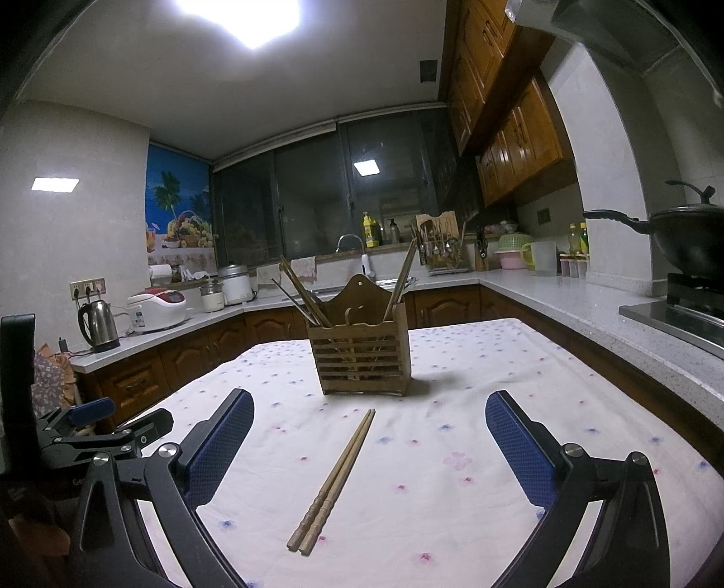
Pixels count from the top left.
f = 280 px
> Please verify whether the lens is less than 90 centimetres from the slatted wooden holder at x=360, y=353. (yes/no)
yes
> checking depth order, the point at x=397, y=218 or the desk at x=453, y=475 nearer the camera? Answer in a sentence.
Looking at the point at x=397, y=218 and the desk at x=453, y=475, what sits nearer the lens is the desk at x=453, y=475.
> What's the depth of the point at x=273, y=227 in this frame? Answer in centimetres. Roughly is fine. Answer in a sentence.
In this image, the depth of the point at x=273, y=227 is roughly 226 centimetres.
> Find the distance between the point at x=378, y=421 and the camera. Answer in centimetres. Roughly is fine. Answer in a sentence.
From where the picture was taken, the point at x=378, y=421 is about 34 centimetres away.
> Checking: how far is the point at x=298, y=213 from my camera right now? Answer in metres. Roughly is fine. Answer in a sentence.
The depth of the point at x=298, y=213 is 2.21 metres.
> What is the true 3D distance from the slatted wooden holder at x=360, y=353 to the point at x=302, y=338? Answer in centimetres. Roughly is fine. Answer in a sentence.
The segment joining the slatted wooden holder at x=360, y=353 and the point at x=302, y=338 has a length of 125 centimetres.
